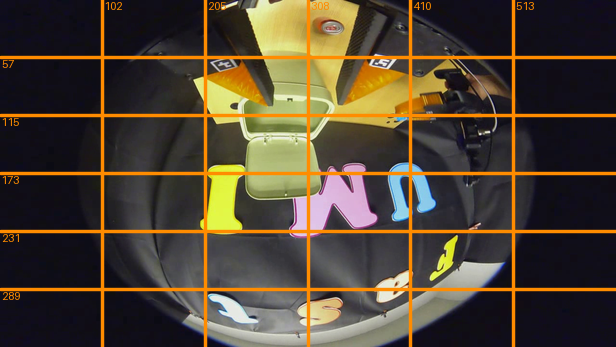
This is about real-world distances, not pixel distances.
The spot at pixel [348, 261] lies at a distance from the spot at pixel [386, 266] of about 7.4in.
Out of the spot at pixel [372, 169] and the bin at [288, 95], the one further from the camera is the spot at pixel [372, 169].
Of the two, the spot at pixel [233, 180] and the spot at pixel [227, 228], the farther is the spot at pixel [233, 180].
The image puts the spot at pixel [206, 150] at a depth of 21.2in.
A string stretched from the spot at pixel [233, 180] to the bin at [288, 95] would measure 15.5in.
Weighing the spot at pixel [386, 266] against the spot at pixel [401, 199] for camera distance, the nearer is the spot at pixel [386, 266].
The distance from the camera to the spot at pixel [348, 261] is 17.7in.
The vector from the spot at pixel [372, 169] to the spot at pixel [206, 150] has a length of 28.2in.
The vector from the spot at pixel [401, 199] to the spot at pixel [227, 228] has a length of 27.0in.
